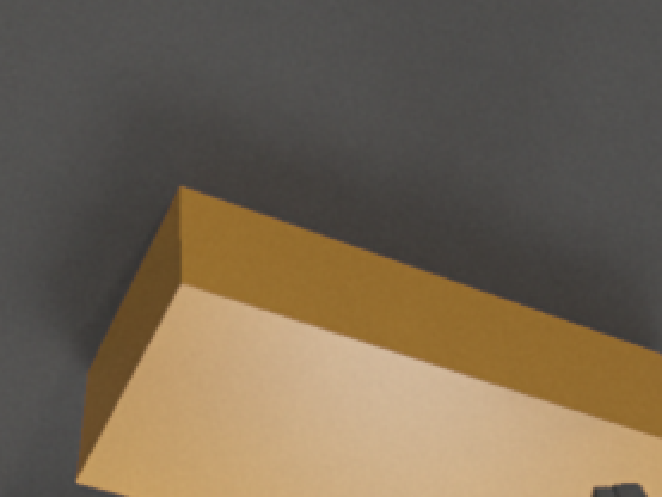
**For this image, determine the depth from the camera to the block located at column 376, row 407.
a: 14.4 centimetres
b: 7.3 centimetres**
a: 14.4 centimetres

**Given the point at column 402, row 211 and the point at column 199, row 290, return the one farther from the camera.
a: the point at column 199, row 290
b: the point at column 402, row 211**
b: the point at column 402, row 211

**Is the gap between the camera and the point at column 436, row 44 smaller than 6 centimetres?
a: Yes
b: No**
b: No

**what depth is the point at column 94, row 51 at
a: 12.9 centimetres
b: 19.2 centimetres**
a: 12.9 centimetres

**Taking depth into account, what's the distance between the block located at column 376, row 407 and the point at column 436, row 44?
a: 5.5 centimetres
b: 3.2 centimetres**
a: 5.5 centimetres

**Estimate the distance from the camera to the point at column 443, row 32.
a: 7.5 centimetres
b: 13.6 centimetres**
b: 13.6 centimetres

